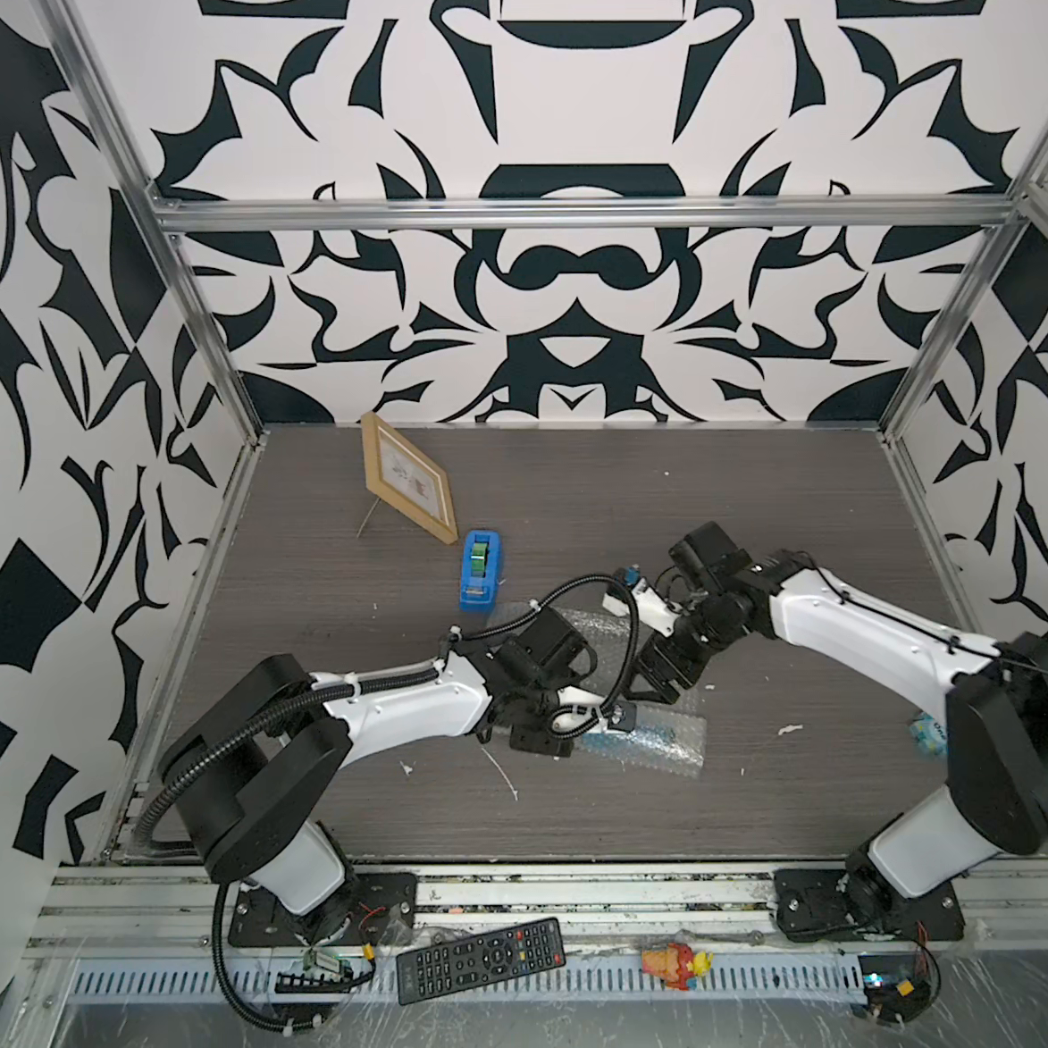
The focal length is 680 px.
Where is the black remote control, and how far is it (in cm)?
(504, 952), 71.7 cm
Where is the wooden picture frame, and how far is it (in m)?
(400, 473), 1.022 m
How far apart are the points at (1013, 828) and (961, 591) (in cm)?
71.7
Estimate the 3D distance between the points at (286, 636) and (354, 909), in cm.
37.9
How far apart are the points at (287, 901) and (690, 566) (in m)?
0.502
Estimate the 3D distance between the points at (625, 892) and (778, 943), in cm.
16.8
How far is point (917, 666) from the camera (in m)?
0.505
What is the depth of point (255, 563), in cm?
109.2
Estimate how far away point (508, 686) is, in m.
0.640
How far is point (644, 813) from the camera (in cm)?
82.2
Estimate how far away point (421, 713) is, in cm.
54.6
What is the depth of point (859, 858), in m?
0.669
